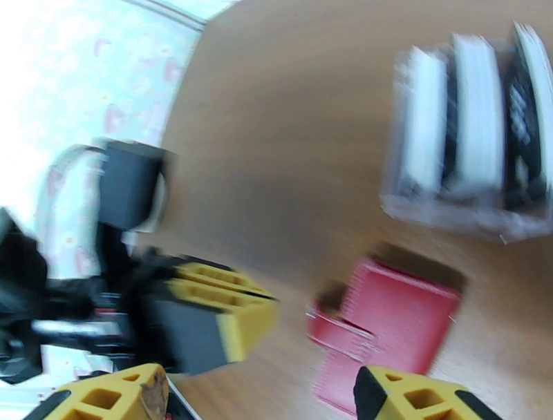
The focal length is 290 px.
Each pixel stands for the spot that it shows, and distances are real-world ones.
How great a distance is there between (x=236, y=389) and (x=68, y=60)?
669mm

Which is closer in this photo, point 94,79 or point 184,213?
point 184,213

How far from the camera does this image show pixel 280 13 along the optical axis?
13.02 inches

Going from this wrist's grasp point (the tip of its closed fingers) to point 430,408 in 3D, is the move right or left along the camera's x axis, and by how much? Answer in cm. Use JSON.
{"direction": "right", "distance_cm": 4.0}

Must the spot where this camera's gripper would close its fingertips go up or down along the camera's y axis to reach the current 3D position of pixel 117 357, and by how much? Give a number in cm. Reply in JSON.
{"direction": "down", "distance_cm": 3.0}

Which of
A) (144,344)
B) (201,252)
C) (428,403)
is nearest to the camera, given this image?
(428,403)

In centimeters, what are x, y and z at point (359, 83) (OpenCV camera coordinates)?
(7.7, -13.0, 23.0)

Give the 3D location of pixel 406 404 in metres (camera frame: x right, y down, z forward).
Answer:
(0.036, 0.047, 0.060)

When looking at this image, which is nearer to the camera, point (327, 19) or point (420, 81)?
point (420, 81)

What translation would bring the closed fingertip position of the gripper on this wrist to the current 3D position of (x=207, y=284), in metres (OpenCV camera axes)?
(-0.043, -0.014, 0.084)

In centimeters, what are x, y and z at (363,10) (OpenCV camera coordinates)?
(9.8, -23.4, 23.0)

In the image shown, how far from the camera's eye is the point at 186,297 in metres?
0.15

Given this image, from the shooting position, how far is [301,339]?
237 millimetres

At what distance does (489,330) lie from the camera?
13.3cm

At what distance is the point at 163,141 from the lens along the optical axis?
1.728 ft

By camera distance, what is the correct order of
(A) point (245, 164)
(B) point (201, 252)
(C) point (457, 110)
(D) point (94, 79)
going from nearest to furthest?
(C) point (457, 110), (A) point (245, 164), (B) point (201, 252), (D) point (94, 79)

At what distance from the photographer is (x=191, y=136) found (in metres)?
0.44

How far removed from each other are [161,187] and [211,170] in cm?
22.3

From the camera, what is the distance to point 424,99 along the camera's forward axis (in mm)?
130

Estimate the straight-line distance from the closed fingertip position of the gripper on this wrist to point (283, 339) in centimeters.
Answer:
16.9

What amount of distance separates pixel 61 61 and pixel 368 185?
2.066ft

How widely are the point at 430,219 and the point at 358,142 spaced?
9.0cm

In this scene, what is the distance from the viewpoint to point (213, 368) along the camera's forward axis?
16.0cm

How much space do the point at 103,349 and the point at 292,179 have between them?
21.6cm

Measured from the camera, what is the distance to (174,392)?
1.209 feet

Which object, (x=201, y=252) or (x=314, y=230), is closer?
(x=314, y=230)

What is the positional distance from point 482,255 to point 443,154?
0.07 metres
